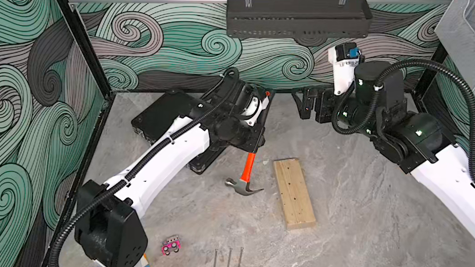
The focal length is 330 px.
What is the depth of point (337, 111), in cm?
57.5
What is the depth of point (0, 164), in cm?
75.3
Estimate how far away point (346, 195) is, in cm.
96.3
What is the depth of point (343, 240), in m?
0.880
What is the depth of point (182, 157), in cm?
53.8
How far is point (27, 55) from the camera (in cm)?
84.1
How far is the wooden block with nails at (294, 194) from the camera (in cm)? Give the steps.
Real size ≈ 20.4 cm
Edge pixels: (287, 159), (302, 228)
Size in the image = √((302 − 287)² + (228 − 159)²) = 71 px
Depth = focal length × real size / size in the image = 330 × 20.4 / 71 = 94.8 cm
